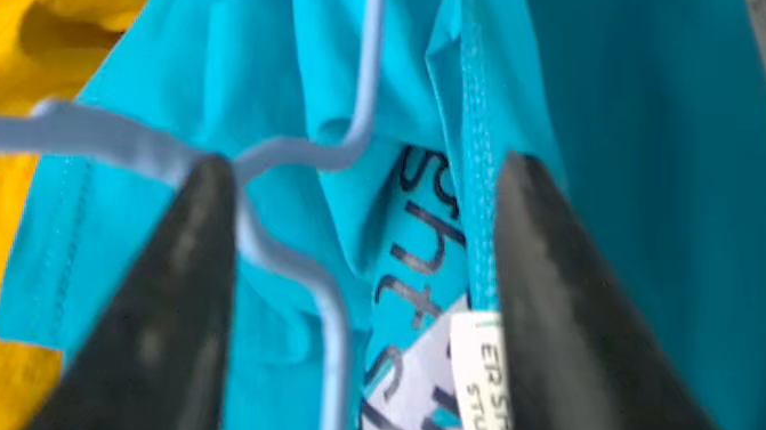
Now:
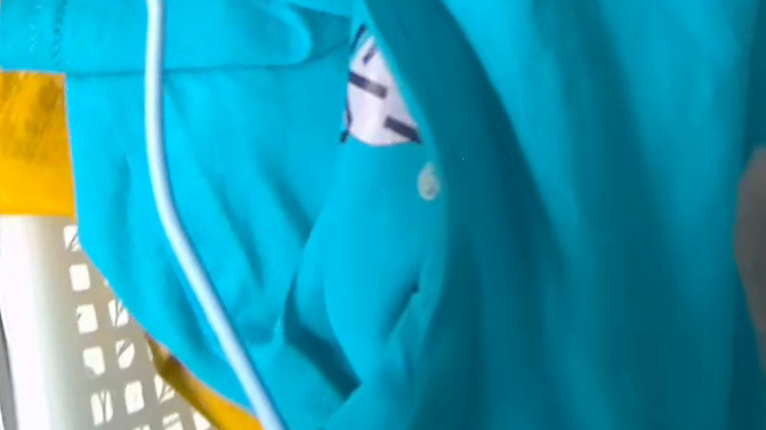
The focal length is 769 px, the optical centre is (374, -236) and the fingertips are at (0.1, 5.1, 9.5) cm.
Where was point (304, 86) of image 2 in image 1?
[295, 390]
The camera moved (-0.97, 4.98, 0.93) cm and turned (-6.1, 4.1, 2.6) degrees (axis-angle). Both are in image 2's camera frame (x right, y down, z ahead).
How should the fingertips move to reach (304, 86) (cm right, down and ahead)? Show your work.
Same point in image 1: (295, 390)
Lens distortion: small, but non-square pixels can throw off triangulation
Depth ≈ 19.6 cm
Right of the camera ≈ -1.8 cm
Down from the camera ≈ 7.7 cm
Offset = (right, down, depth) - fingertips = (-1.8, 7.7, 19.6) - (0.1, 5.1, 9.5) = (-1.9, 2.6, 10.1) cm
Would closing now pinch that exact spot? no
